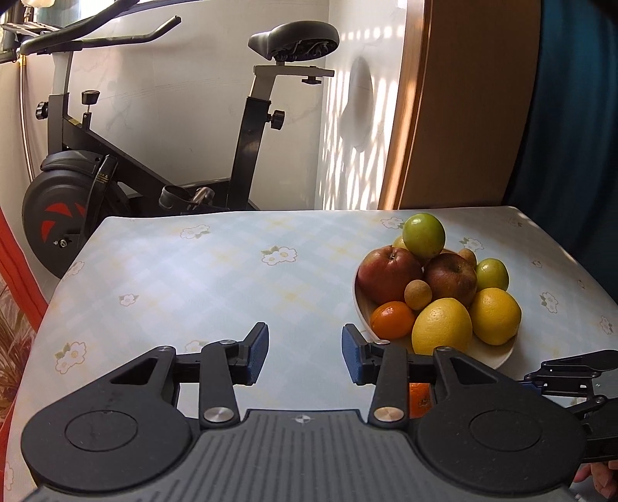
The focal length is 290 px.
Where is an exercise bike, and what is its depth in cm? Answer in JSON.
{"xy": [76, 192], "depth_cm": 61.7}
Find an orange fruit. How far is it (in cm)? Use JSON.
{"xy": [391, 321], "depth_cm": 24.9}
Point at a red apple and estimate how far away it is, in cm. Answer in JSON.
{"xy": [385, 272], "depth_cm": 26.8}
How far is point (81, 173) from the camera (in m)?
0.60
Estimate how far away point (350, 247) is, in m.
0.39
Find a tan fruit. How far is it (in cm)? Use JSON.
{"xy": [417, 295], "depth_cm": 24.6}
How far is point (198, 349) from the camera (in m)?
0.25
